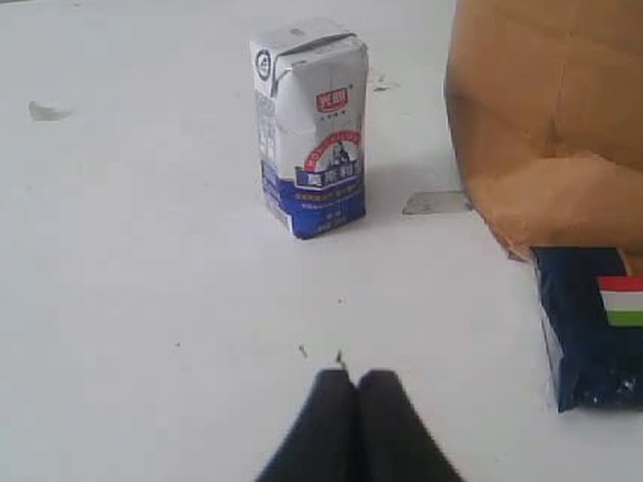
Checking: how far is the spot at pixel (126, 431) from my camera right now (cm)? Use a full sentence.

The range from the camera to the spot at pixel (126, 431) is 30.0 centimetres.

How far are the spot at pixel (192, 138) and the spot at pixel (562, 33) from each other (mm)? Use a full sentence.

The spot at pixel (192, 138) and the spot at pixel (562, 33) are 251 millimetres apart.

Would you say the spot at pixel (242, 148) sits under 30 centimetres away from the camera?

No.

